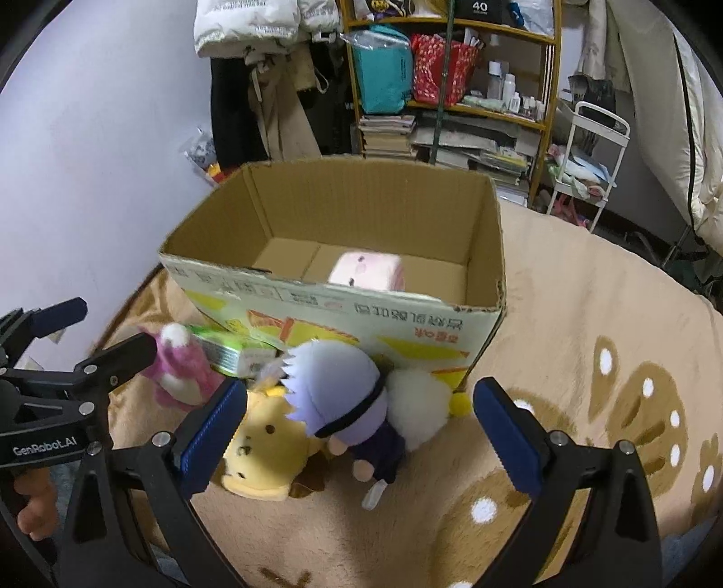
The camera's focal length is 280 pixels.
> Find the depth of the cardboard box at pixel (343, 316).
6.2 in
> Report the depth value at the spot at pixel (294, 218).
11.8 in
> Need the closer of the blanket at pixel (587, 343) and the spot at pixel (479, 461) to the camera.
the spot at pixel (479, 461)
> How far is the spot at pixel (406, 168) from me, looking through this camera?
8.6 in
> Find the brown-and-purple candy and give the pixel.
not in this picture
